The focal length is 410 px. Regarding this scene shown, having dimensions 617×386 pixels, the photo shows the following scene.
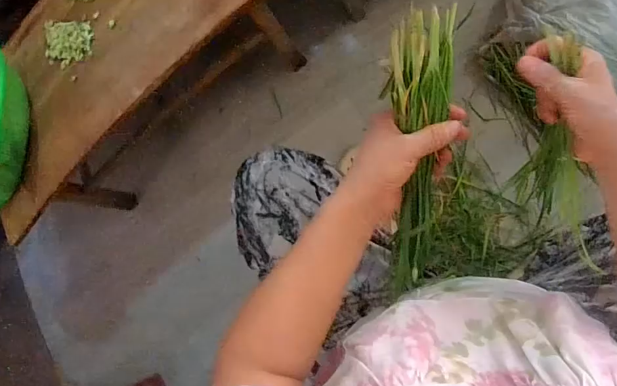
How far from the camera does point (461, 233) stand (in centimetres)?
80.8

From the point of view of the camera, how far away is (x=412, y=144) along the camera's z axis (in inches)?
13.22

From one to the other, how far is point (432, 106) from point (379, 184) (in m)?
0.083

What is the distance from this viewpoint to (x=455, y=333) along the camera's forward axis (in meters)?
0.327

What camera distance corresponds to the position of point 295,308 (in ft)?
1.109

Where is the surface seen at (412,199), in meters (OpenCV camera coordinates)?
(0.100, 0.007, 0.383)

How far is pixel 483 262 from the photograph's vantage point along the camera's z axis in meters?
0.797

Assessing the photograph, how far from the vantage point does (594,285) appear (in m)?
0.411

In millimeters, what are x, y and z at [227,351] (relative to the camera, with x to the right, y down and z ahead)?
(-76, 141, 335)

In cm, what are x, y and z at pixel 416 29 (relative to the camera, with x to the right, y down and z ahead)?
(8.6, -13.3, 30.1)

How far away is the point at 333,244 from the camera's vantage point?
350 millimetres

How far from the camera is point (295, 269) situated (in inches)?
13.61

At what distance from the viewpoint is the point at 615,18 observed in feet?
2.046

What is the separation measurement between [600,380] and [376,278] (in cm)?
30.9

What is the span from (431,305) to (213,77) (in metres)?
0.649
